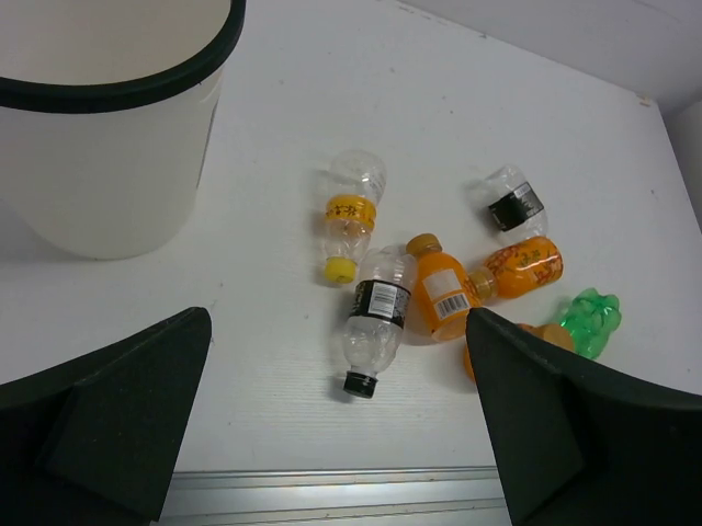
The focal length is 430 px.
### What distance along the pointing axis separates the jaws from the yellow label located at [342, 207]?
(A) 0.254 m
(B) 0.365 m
A

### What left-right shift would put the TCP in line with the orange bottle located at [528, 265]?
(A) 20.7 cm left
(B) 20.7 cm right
B

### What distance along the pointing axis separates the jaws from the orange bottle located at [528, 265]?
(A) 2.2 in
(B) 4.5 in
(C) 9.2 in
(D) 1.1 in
C

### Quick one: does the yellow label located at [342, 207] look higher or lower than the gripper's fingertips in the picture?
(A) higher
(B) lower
A

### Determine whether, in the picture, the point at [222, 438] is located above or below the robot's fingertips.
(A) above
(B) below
B

